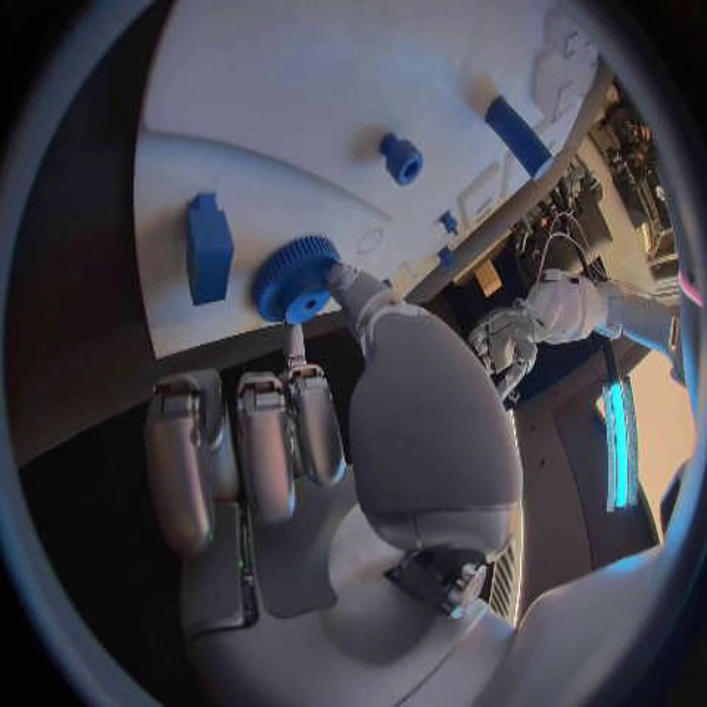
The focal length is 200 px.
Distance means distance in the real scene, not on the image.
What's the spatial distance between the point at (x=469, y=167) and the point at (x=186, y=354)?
25.0 centimetres
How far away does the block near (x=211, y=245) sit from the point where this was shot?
4.7 centimetres
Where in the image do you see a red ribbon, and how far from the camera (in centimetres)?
I can't answer that: there isn't a red ribbon in the photo.
